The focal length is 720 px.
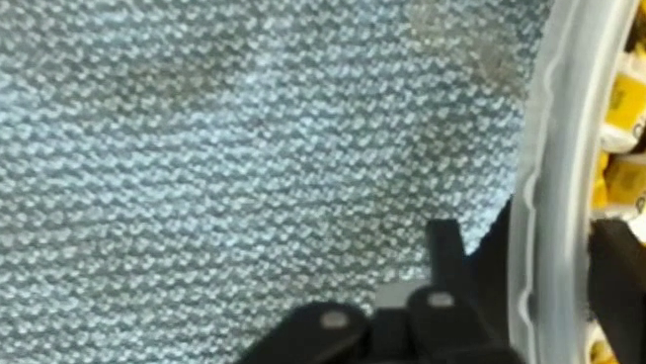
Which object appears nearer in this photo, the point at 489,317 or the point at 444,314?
the point at 444,314

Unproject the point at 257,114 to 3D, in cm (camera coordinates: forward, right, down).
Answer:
(19.1, -1.7, -1.7)

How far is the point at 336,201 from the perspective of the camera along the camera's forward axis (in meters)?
0.191

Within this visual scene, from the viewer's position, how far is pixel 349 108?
0.624ft

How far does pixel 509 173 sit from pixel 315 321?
8.7cm

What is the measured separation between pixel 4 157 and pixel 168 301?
0.181ft

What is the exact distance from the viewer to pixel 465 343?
11.0 centimetres

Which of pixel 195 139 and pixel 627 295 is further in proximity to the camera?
pixel 195 139

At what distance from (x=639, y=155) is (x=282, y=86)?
0.096m

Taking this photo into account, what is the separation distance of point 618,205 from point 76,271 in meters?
0.141

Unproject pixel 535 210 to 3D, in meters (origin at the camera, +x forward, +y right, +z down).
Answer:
(0.153, 0.046, 0.006)

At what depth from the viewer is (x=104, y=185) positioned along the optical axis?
19.4 cm

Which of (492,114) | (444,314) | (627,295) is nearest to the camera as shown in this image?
(444,314)

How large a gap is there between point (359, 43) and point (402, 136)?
0.087 feet

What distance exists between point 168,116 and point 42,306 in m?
0.059

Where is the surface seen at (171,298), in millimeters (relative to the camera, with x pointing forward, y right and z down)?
(194, -39, 30)

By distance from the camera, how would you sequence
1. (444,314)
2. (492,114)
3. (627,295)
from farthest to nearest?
(492,114) > (627,295) > (444,314)

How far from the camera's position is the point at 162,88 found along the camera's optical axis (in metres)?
0.192

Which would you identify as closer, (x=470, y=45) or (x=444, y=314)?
(x=444, y=314)

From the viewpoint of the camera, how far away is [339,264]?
0.190 m

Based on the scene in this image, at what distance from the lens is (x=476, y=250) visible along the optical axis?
190 millimetres

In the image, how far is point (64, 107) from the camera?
0.194 metres

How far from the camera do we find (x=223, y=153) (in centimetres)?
19.2
